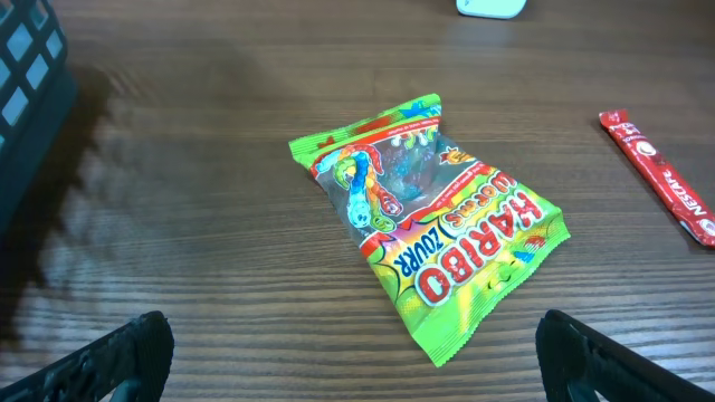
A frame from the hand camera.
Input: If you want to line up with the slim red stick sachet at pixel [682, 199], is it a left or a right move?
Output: right
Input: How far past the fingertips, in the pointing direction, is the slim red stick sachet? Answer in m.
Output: 0.206 meters
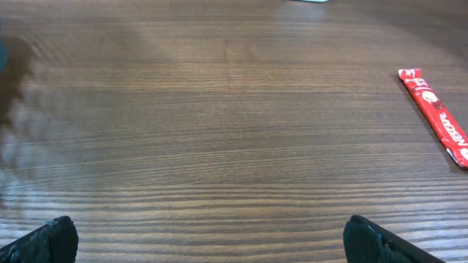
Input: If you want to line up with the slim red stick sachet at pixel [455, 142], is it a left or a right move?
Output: right
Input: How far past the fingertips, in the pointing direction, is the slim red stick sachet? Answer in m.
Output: 0.195 meters
